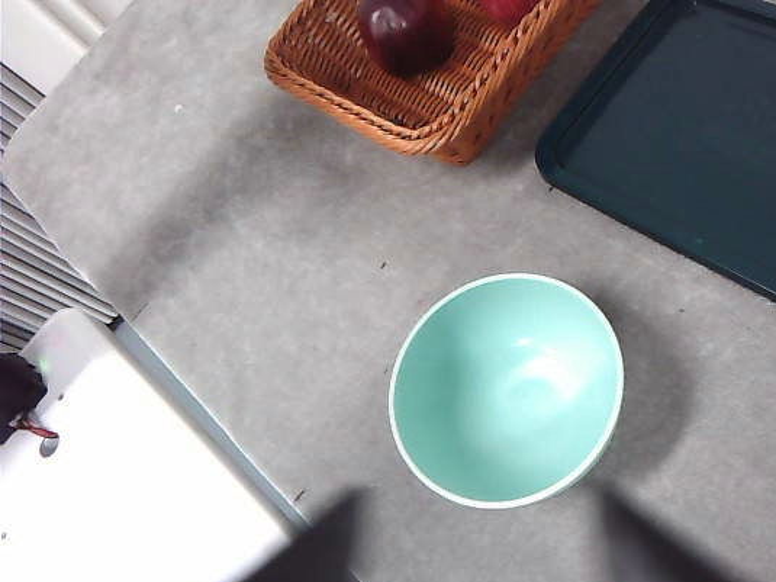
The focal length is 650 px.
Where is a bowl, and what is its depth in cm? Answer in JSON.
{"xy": [506, 389], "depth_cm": 36.4}
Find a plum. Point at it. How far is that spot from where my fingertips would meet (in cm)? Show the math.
Where the fingertips would meet: at (480, 503), depth ≈ 12.3 cm
Plum: at (408, 32), depth ≈ 44.3 cm
Forward = object depth - fingertip depth = 44.3 - 12.3 = 32.0 cm
Right of the fingertips ≈ -4.6 cm
Down from the fingertips ≈ -24.1 cm
Straight-line distance = √(forward² + right² + down²) = √(32.0² + (-4.6)² + (-24.1)²) = 40.3 cm
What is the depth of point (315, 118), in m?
0.519
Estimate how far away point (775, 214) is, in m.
0.351
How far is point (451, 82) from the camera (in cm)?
46.8
